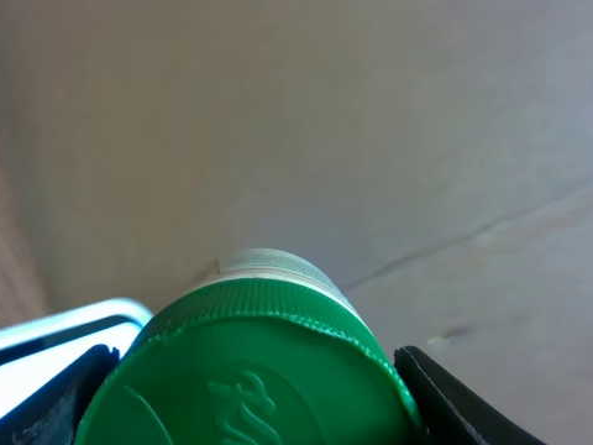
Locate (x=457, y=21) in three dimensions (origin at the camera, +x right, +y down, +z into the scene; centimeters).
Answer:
(9.2, -11.5, 23.6)

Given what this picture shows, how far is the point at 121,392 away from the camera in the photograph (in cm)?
6.6

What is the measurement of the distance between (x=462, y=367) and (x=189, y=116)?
8.92 inches

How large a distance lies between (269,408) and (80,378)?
1.38 inches

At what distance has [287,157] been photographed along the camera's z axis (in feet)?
0.827

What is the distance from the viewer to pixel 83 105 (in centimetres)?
28.9

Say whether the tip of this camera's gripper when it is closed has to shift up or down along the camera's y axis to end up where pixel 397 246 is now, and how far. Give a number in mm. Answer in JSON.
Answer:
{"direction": "up", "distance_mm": 21}

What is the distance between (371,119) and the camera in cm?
24.2

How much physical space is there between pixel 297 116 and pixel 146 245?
0.133 meters

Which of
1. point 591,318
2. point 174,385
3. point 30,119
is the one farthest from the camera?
point 30,119

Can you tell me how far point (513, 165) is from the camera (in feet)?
0.737

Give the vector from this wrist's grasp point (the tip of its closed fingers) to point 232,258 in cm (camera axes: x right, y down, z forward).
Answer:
(-3.3, -1.1, 15.7)

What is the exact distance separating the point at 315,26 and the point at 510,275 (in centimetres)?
18.6

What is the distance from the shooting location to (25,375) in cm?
14.8

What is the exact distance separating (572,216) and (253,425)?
214 millimetres

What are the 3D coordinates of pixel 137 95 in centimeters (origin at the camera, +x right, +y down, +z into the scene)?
(-11.4, -9.1, 27.9)

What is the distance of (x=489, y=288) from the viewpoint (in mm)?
223

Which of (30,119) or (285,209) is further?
(30,119)

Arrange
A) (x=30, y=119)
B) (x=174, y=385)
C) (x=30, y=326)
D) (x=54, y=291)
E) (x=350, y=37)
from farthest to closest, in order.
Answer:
(x=30, y=119)
(x=54, y=291)
(x=350, y=37)
(x=30, y=326)
(x=174, y=385)

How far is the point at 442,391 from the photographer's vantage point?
0.076 metres

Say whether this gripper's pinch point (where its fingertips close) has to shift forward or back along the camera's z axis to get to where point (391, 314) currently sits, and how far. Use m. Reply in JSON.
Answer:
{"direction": "forward", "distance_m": 0.138}

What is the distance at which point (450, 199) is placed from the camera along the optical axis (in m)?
0.230

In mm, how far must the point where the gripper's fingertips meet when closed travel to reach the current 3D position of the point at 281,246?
155

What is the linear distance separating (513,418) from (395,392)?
188 millimetres

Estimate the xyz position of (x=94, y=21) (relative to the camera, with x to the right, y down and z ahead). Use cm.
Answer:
(-15.4, -15.4, 29.3)

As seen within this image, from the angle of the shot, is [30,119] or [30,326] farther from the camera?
[30,119]

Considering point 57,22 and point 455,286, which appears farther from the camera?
point 57,22
